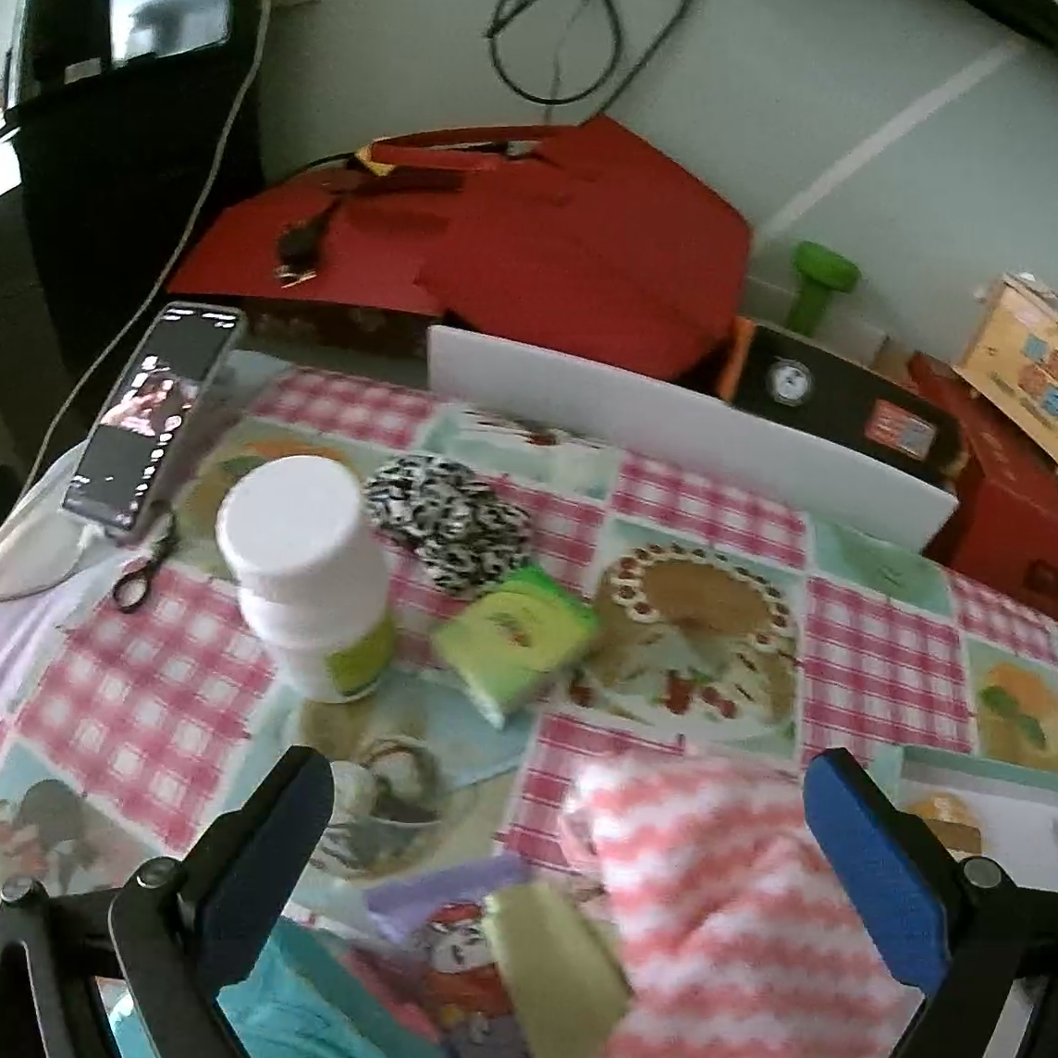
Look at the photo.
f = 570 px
Give me the width of the green tissue pack at (x=517, y=641), please. (Unit: millimeters)

about 63 mm

How distant is the phone at (x=152, y=419) from the white bottle at (x=309, y=576), in millimeters?

about 229 mm

Which one is more distant from the lens: the counter at (x=133, y=696) or the pale green ribbon at (x=568, y=983)?

the counter

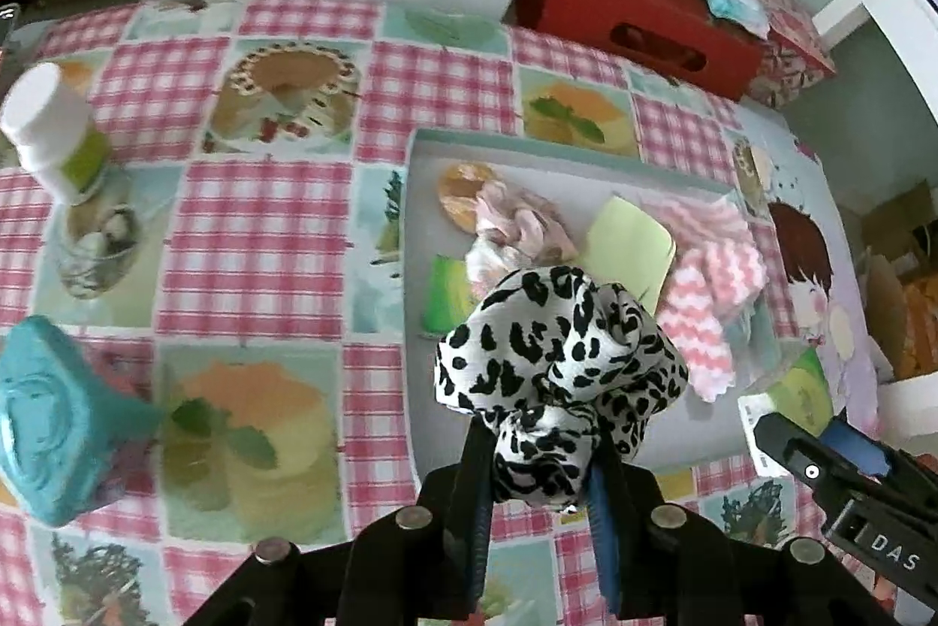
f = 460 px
Give me the width of the black-and-white leopard-print scrunchie at (x=559, y=367), please. (Unit: millimeters)

about 45 mm

How distant is the checked pink tablecloth at (x=265, y=216) from the light green pack at (x=628, y=248), in millimeters?

about 239 mm

Which one is more distant from the lens: the checked pink tablecloth at (x=265, y=216) or the grey tray at (x=505, y=150)?

the grey tray

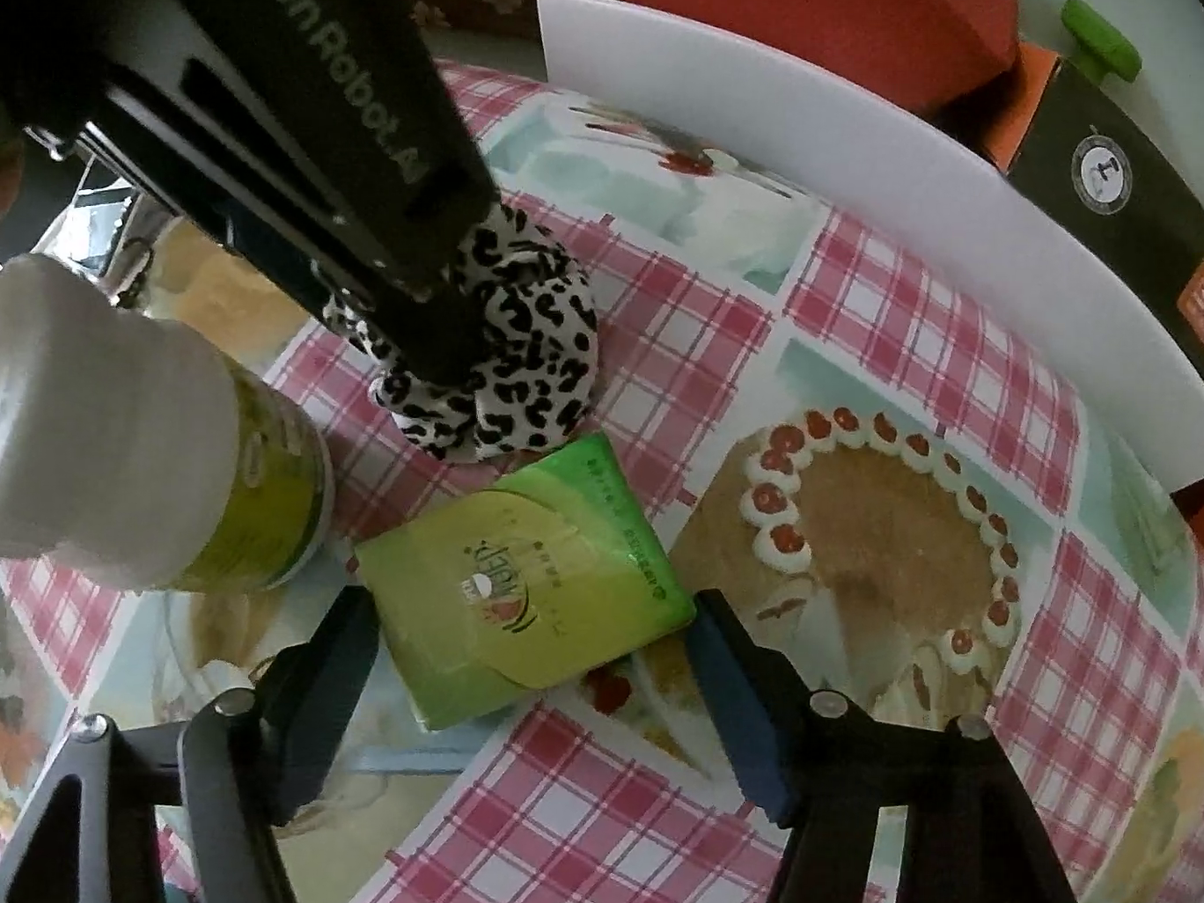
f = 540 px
How distant is the pink-checked cloth at (x=693, y=843) from the green tissue pack at (x=525, y=588), in millimeters?

about 81 mm

Which one is more distant from the lens: the yellow-green label at (x=260, y=485) or the scrunchie at (x=517, y=368)?

the scrunchie

